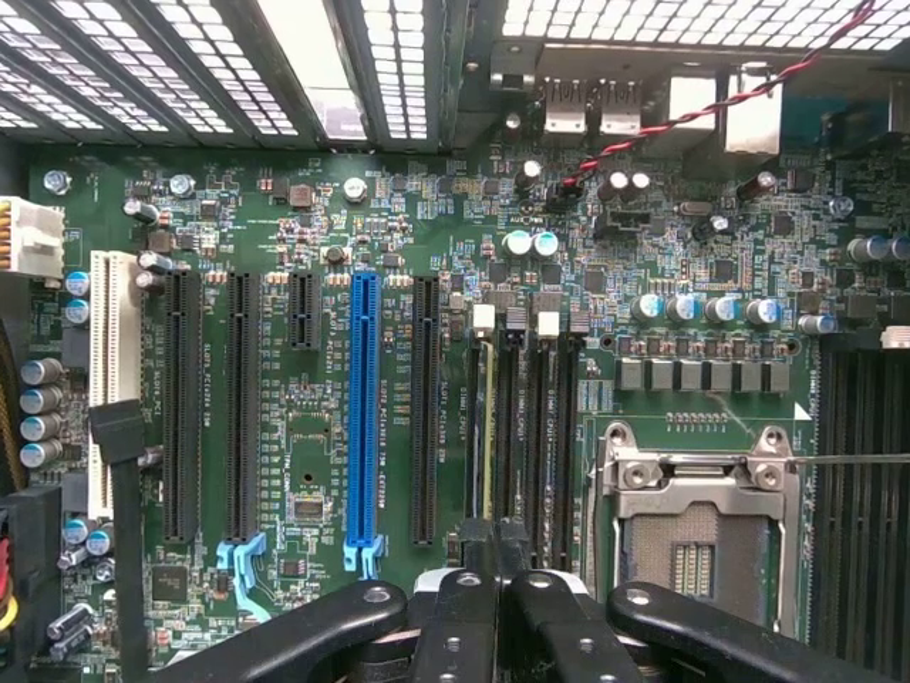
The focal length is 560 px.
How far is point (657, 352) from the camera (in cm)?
19.5
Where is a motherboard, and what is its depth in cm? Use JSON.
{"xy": [374, 352], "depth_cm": 18.4}
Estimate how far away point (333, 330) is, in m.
0.19
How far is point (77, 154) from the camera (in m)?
0.19
